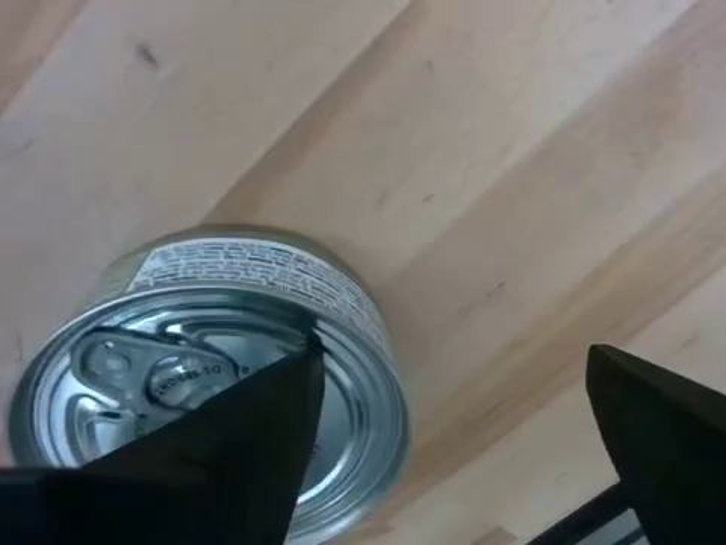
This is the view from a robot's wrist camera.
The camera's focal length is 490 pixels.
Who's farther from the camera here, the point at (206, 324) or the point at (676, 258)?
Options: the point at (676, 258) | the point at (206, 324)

the point at (676, 258)

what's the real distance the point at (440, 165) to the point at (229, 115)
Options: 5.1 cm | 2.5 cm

5.1 cm

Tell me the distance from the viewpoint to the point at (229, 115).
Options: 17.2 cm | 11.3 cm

11.3 cm

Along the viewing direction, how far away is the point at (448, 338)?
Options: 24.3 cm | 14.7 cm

14.7 cm

